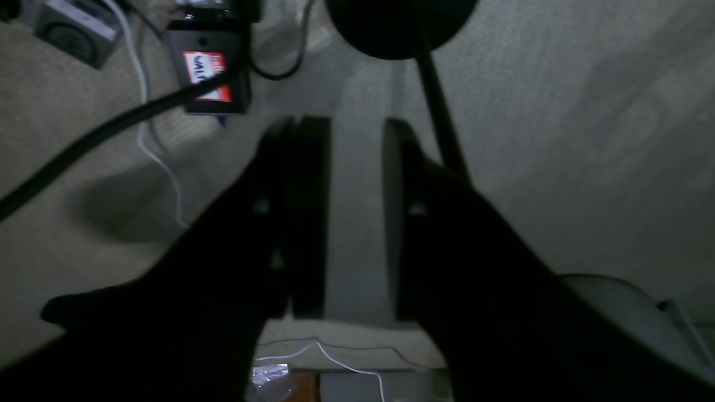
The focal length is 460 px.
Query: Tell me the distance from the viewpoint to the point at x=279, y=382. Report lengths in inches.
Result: Its depth is about 58.2 inches.
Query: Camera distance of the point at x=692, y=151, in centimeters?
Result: The camera is 91.8 centimeters from the point at x=692, y=151.
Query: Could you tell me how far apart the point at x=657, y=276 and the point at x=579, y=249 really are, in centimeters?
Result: It comes to 29.2 centimeters.
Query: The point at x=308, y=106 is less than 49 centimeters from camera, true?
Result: no
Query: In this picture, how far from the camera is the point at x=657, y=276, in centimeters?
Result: Maybe 123.8 centimeters.
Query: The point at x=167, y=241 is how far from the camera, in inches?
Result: About 40.2 inches from the camera.
